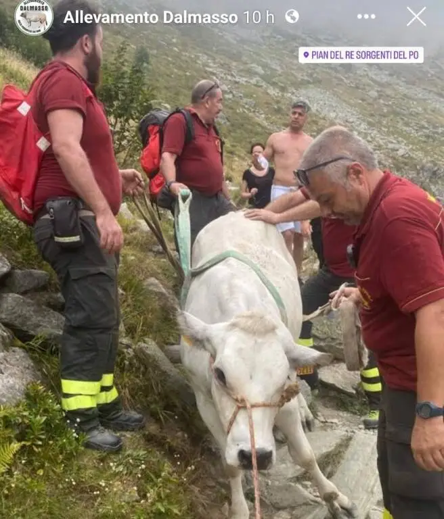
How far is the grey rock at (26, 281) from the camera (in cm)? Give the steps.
Endpoints: (4, 281), (49, 281)
True span ≈ 38.7 cm
Span in the image = 49 - 4 = 45 px
Focal length ≈ 590 px
Distance from the camera = focal length * true span / span in the image = 590 * 38.7 / 45 = 507.4 cm
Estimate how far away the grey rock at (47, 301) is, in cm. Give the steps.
Endpoints: (27, 293), (63, 311)
True span ≈ 35.1 cm
Span in the image = sqrt((63 - 27)^2 + (311 - 293)^2) = 40 px
Distance from the camera = focal length * true span / span in the image = 590 * 35.1 / 40 = 517.7 cm
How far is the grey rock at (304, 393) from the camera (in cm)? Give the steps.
Endpoints: (299, 377), (311, 402)
True span ≈ 29.9 cm
Span in the image = sqrt((311 - 299)^2 + (402 - 377)^2) = 28 px
Distance from the camera = focal length * true span / span in the image = 590 * 29.9 / 28 = 630.0 cm
